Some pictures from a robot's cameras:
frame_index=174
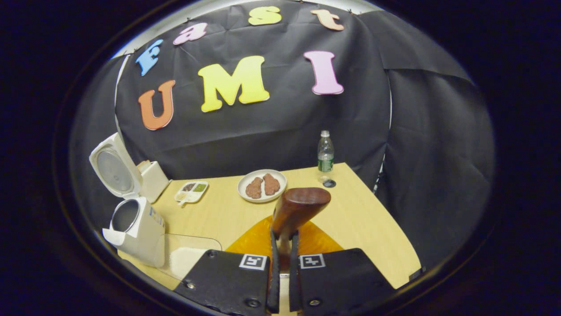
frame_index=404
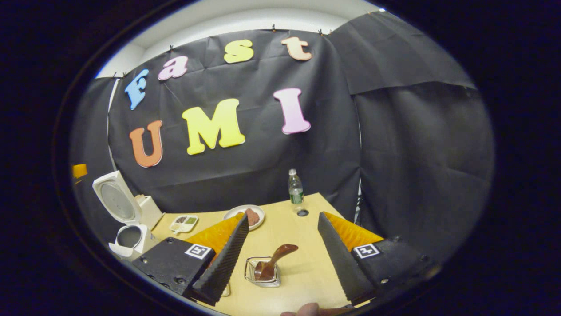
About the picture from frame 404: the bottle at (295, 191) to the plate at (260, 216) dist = 20.8 cm
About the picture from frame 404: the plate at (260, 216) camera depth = 59.5 cm
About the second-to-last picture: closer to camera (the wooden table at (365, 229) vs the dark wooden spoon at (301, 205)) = the dark wooden spoon
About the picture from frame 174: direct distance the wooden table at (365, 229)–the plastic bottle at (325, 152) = 32.4 cm
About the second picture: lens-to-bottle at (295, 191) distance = 57.9 cm
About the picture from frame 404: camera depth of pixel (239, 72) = 73.1 cm
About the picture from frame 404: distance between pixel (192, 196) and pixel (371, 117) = 125.2 cm
